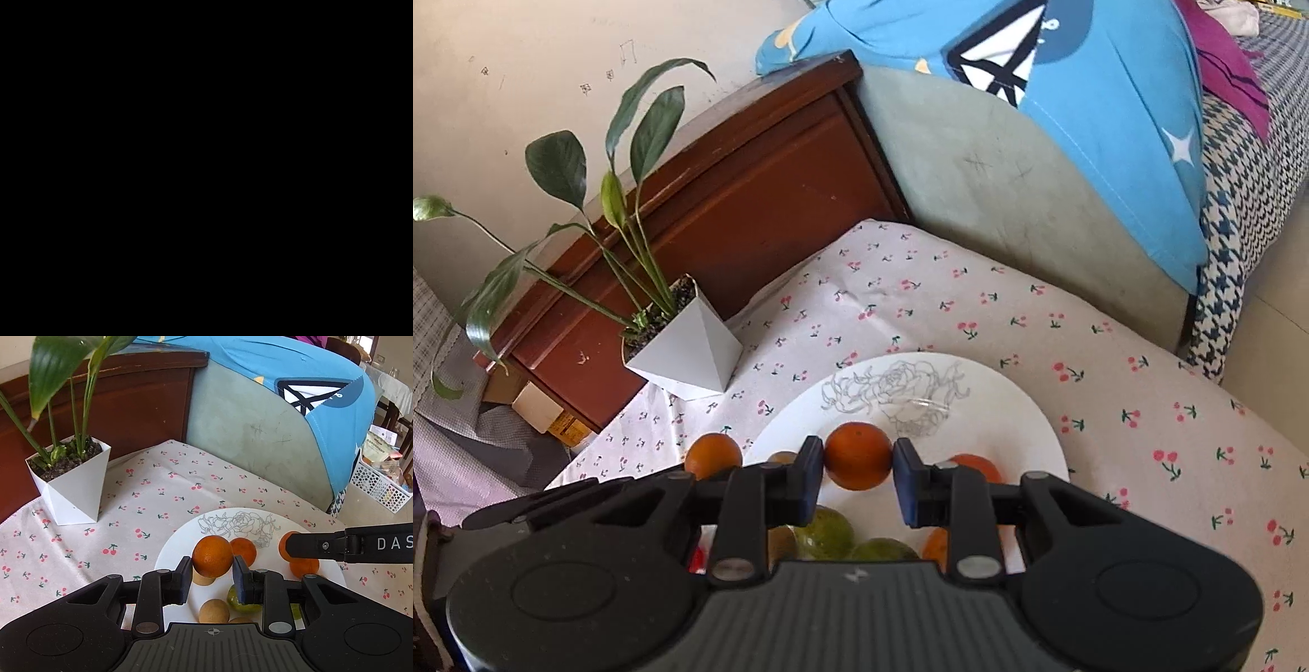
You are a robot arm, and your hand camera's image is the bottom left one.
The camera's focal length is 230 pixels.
- the wooden cabinet at (140,397) depth value: 32.2 cm
- the white plate at (179,540) distance from viewpoint: 23.6 cm
- the cherry-print tablecloth at (152,494) observed depth: 31.1 cm
- the potted plant at (70,482) distance from the rose drawing at (238,526): 19.4 cm
- pixel (376,353) distance from viewpoint: 261.9 cm
- the rose drawing at (238,526) observed depth: 26.6 cm
- the blue-draped sofa at (290,387) or the potted plant at (70,482) farther away: The blue-draped sofa
- distant one of pixel (283,351), pixel (98,570): Pixel (283,351)
